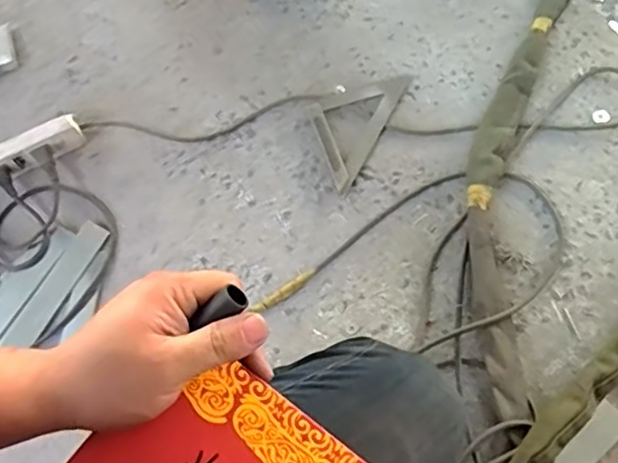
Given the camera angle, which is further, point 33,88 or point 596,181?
point 33,88

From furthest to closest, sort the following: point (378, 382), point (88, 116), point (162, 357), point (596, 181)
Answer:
point (88, 116)
point (596, 181)
point (378, 382)
point (162, 357)

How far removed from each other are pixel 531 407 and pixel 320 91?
23.70 inches

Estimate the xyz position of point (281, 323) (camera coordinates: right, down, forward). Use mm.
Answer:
(-39, 134, 861)

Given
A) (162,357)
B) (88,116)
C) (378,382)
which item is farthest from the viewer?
(88,116)

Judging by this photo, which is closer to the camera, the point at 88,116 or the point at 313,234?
the point at 313,234

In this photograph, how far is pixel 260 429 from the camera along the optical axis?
0.362 meters

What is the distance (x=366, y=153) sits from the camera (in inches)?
38.05

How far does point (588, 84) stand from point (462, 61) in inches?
8.51

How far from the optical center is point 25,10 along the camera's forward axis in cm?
114.8

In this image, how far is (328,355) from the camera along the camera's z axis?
0.561 meters

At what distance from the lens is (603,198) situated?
90.6cm

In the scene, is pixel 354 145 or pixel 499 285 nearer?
pixel 499 285

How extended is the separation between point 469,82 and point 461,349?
47.2 cm

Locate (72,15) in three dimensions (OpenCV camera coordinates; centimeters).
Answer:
(-43.3, -39.8, 113.4)

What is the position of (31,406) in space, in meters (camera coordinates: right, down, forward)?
(-0.145, 0.092, 0.321)

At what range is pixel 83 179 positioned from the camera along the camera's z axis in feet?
3.175

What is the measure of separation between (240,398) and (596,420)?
23.21 inches

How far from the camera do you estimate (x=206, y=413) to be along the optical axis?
0.358 meters

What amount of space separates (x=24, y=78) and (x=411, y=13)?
704mm

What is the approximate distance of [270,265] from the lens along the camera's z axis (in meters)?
0.902

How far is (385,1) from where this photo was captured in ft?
3.635

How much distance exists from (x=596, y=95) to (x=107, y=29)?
86.6 centimetres
